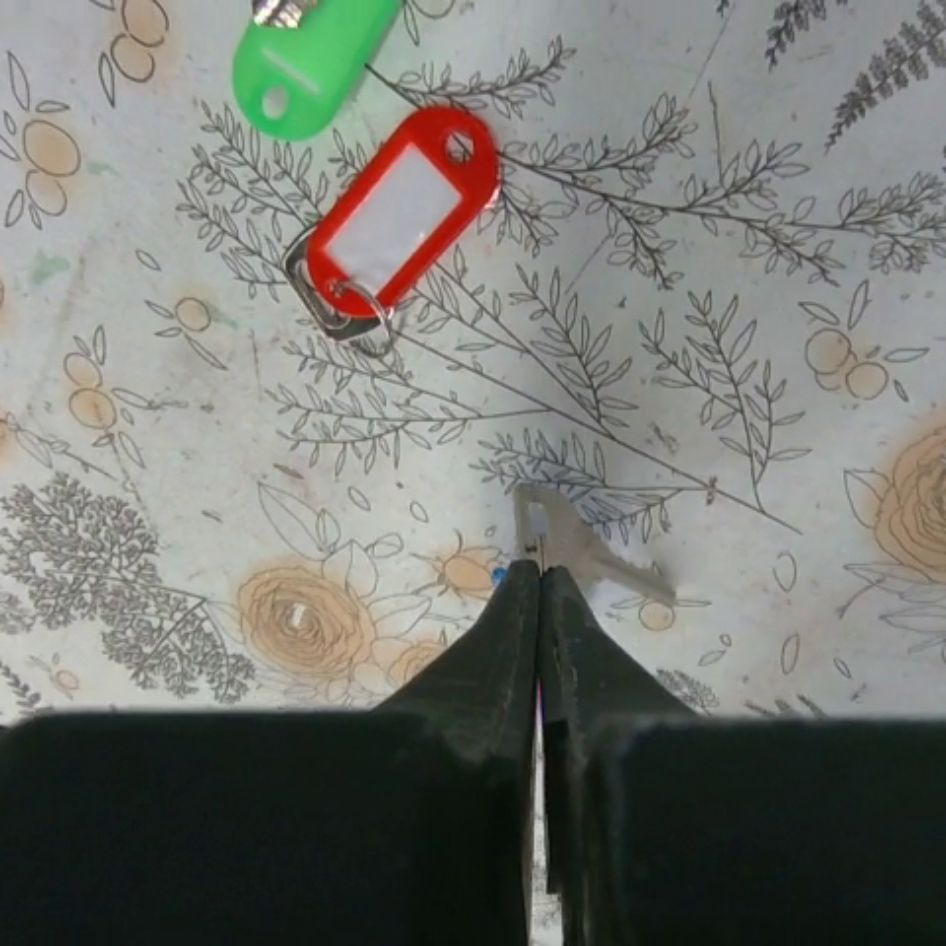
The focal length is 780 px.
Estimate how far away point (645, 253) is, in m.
0.153
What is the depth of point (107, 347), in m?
0.183
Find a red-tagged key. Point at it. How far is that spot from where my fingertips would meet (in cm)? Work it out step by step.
Where the fingertips would meet: pixel (541, 578), depth ≈ 14.9 cm
Red-tagged key: pixel (430, 178), depth ≈ 15.0 cm
Forward = object depth - fingertip depth = 15.0 - 14.9 = 0.1 cm
Right of the fingertips ≈ -2.2 cm
Down from the fingertips ≈ -7.8 cm
Distance = sqrt(forward^2 + right^2 + down^2) = sqrt(0.1^2 + (-2.2)^2 + (-7.8)^2) = 8.1 cm
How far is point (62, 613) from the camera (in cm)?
22.7
